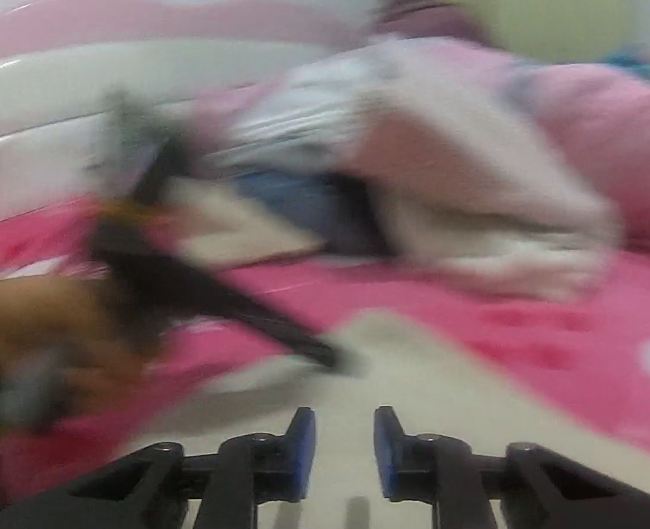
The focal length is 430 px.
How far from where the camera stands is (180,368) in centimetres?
32.7

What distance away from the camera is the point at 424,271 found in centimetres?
52.5

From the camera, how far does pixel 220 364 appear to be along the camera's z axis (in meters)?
0.335

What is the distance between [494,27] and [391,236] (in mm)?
1815

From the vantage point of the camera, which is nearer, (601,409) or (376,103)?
(601,409)

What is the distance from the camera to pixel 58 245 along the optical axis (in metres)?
0.622

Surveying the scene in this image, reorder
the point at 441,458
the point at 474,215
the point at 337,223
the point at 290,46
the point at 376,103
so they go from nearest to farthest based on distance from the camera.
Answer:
1. the point at 441,458
2. the point at 376,103
3. the point at 474,215
4. the point at 337,223
5. the point at 290,46

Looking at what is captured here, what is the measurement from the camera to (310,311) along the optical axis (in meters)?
0.431

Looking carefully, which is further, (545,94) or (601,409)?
(545,94)

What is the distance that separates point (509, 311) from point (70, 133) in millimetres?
964

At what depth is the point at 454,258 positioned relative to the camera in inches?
18.70

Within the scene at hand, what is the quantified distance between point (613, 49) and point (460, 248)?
181.5 centimetres

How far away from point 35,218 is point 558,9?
215.5cm

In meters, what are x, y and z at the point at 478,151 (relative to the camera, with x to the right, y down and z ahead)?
(0.161, -0.122, 0.438)

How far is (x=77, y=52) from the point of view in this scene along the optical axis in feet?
2.753

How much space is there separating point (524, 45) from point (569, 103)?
1522 mm

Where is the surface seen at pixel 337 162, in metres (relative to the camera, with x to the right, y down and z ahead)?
(0.013, -0.117, 0.497)

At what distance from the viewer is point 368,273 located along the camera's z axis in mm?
526

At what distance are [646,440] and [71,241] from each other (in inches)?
30.60

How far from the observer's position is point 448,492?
6.7 centimetres

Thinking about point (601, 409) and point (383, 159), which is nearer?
point (601, 409)

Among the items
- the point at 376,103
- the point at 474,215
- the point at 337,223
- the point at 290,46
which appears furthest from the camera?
the point at 290,46

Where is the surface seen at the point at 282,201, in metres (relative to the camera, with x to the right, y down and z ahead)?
(-0.055, -0.082, 0.573)
